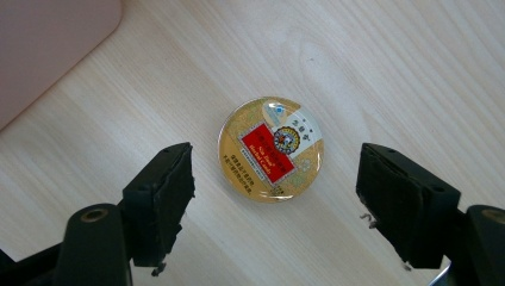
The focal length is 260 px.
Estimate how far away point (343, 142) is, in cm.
19.9
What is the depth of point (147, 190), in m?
0.068
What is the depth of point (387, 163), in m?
0.082
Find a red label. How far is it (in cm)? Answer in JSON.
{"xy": [270, 148], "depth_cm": 16.9}
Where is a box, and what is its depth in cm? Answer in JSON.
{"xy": [48, 41], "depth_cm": 14.8}
